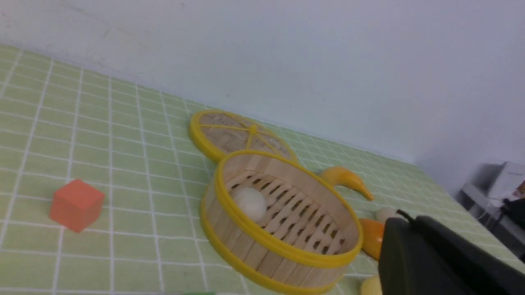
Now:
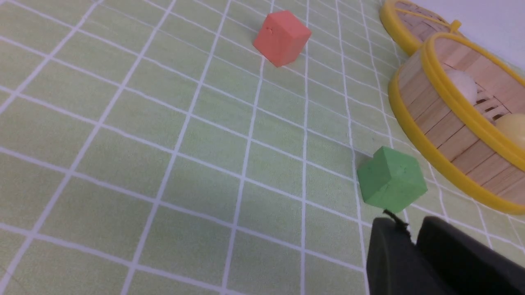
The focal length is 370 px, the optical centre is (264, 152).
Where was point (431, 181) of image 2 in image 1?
[243, 294]
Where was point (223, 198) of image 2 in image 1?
out of view
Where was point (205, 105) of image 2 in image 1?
out of view
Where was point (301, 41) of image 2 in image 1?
[95, 205]
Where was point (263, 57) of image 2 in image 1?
[62, 227]
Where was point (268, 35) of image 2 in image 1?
[60, 208]
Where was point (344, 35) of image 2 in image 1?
[152, 167]
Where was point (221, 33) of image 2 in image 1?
[11, 218]
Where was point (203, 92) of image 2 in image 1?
out of view
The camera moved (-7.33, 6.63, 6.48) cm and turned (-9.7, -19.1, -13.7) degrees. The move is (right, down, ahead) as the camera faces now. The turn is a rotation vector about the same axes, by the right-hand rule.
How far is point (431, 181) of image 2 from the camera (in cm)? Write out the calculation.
Match in image 1: (243, 294)
Lens distortion: small
With the camera's turn undone = (243, 294) rotated by (9.7, 19.1, 13.7) degrees = (341, 234)
Disparity in x = 341 - 431 = -90 px
Pixels from centre = 341 - 264 = 77 px
Depth = (focal length · move right - pixels from centre · move ahead) / disparity = (370 · (-7.33) - 77 · 6.48) / (-90) = (-2712.1 - 498.96) / (-90) = -3211.06 / (-90) = 35.7 cm
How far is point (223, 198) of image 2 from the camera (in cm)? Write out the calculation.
Match in image 1: out of view, so can't triangulate
Depth ≈ 23.1 cm
